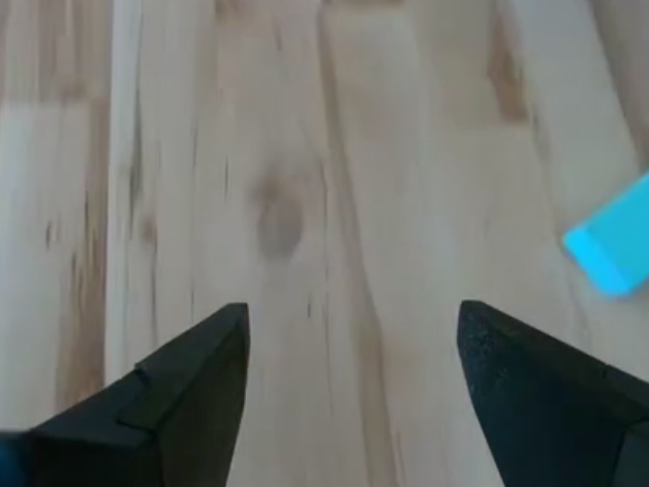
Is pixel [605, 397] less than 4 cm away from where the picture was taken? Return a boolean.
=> False
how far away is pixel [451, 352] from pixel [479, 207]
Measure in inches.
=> Pixel [479, 207] and pixel [451, 352] sit about 2.4 in from each other.
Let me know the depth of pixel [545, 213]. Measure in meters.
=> The depth of pixel [545, 213] is 0.211 m.
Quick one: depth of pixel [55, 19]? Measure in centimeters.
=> Along the camera's viewing axis, pixel [55, 19] is 21.9 cm out.
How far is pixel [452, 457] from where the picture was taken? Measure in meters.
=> Pixel [452, 457] has a depth from the camera of 0.179 m.
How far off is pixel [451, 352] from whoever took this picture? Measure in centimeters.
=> Seen from the camera, pixel [451, 352] lies at a depth of 19.0 cm.
